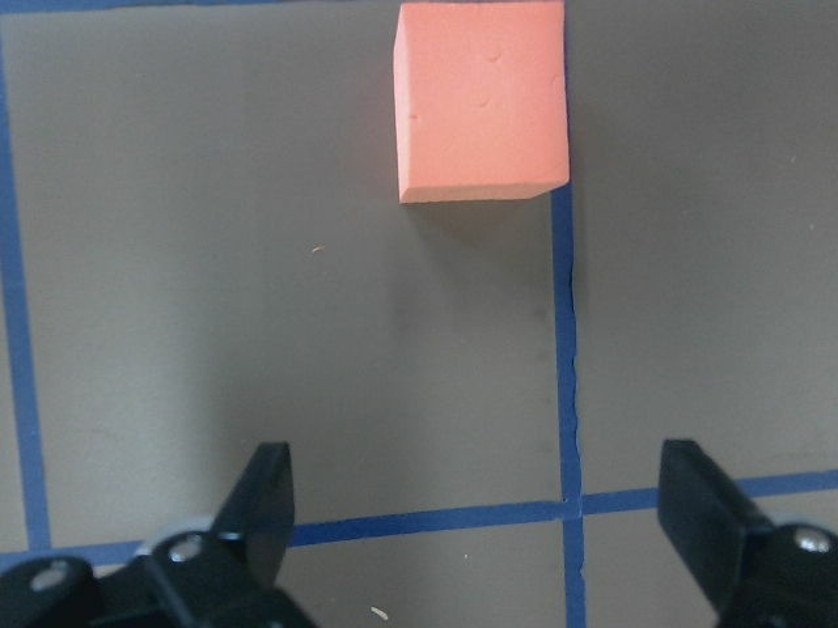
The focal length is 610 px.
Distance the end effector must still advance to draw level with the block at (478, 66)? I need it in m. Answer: Ignoring sideways offset, the block at (478, 66) is ahead of the fingertips along the tool axis by 0.082 metres.
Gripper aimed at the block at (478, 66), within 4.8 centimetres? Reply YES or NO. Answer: NO
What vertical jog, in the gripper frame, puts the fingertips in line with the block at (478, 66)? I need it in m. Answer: The up/down move of the end effector in its own frame that lines it up with the block at (478, 66) is 0.111 metres up.
